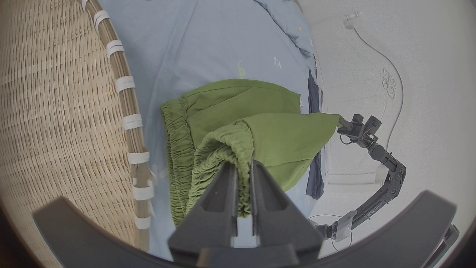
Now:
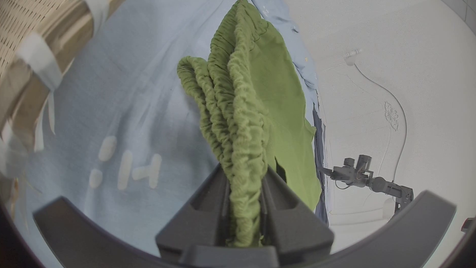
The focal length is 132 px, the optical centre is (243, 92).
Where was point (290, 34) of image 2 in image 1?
[281, 4]
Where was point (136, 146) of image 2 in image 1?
[158, 162]
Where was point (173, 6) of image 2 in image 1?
[148, 39]
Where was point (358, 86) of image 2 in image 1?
[356, 51]
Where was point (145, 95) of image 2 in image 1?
[153, 130]
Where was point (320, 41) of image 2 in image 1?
[317, 1]
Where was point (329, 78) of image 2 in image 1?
[327, 42]
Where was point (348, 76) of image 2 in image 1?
[347, 40]
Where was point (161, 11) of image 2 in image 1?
[140, 52]
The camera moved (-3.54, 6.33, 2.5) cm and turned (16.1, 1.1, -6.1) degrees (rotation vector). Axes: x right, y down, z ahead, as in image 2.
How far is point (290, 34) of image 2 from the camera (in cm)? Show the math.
In image 1: (281, 4)
Lens distortion: too large to triangulate
Depth ≈ 56.4 cm
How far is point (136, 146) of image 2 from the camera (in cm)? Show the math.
In image 1: (158, 162)
Lens distortion: too large to triangulate
Depth ≈ 7.1 cm
